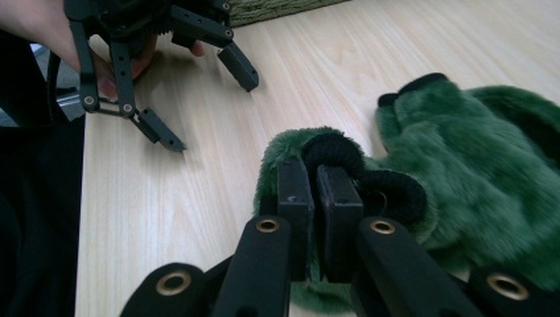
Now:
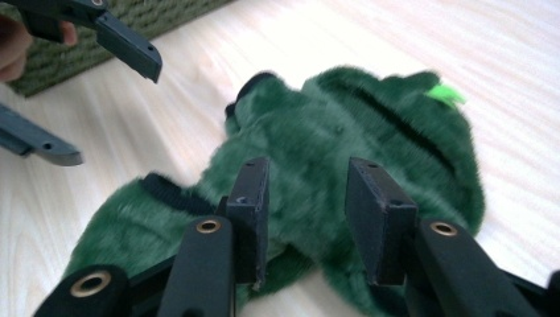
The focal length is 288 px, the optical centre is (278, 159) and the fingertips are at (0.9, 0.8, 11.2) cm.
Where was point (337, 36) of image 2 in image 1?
[491, 54]
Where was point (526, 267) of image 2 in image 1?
out of view
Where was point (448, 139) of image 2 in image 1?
out of view
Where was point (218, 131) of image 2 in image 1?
[359, 117]
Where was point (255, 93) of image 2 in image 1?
[428, 90]
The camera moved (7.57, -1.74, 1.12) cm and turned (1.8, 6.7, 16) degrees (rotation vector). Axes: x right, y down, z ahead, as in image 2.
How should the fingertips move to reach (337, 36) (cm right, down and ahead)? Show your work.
Match in image 1: (491, 54)
Lens distortion: small
With the camera's turn undone = (491, 54) rotated by (-1.8, -6.7, -16) degrees = (409, 25)
Disparity in x = 409 - 337 = 72 px
Pixels from centre = 409 - 278 = 131 px
Depth = (focal length * move right - pixels from centre * move ahead) / disparity = (288 * 7.57 - 131 * 1.12) / 72 = (2180.16 - 146.72) / 72 = 2033.44 / 72 = 28.2 cm
Right of the camera: about 5.8 cm
Down from the camera: about -12.2 cm
Offset = (right, down, depth) - fingertips = (5.8, -12.2, 28.2) - (0.9, 0.8, 11.2) = (4.9, -13.0, 17.0) cm
Would the fingertips close on that exact spot? no
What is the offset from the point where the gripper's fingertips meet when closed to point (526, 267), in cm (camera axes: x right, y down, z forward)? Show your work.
Match in image 1: out of view, so can't triangulate
Estimated depth: about 15.7 cm
Right of the camera = (x - centre x) * depth / focal length = (526 - 278) * 15.7 / 288 = 13.5 cm
Down from the camera = (y - centre y) * depth / focal length = (267 - 159) * 15.7 / 288 = 5.9 cm
Offset = (right, down, depth) - fingertips = (13.5, 5.9, 15.7) - (0.9, 0.8, 11.2) = (12.6, 5.1, 4.5) cm
Would the fingertips close on that exact spot? no
